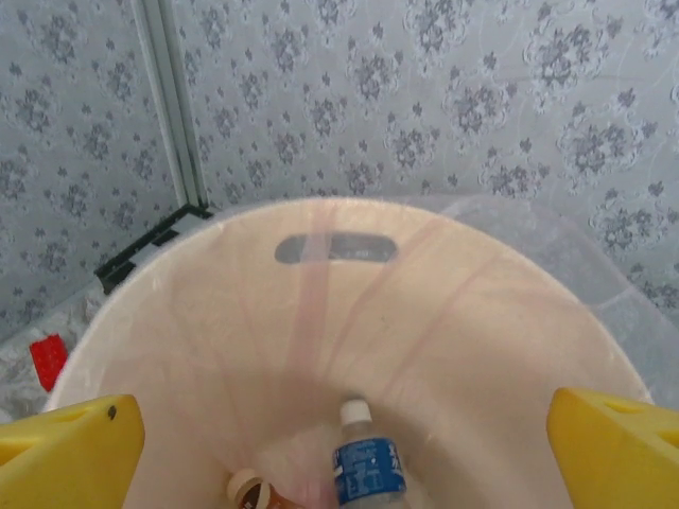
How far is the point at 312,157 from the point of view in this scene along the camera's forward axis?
0.558m

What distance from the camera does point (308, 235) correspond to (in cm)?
28.6

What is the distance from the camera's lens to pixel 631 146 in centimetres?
35.4

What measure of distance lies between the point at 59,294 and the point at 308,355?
1.478ft

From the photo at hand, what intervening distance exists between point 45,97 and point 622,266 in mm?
664

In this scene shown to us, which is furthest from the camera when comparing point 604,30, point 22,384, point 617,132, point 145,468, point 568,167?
point 22,384

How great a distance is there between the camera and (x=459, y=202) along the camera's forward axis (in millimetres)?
266

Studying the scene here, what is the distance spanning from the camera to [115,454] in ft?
0.275

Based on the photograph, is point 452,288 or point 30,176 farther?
point 30,176

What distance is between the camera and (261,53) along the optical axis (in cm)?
50.4

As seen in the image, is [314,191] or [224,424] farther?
[314,191]

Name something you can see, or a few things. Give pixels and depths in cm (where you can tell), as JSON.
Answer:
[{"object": "pale pink-beige bin", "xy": [446, 319], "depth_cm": 31.2}, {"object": "clear blue-labelled bottle", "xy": [368, 467]}, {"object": "amber-brown bottle", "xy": [251, 491], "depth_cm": 33.9}]

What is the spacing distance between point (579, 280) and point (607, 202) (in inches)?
8.55

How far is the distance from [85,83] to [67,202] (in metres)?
0.159

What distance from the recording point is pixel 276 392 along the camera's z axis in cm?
38.9

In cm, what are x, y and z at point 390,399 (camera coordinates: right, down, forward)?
(4.9, 14.1, 40.3)

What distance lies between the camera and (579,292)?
0.729ft

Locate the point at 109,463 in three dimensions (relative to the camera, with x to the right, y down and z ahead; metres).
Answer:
(-0.046, 0.042, 0.082)
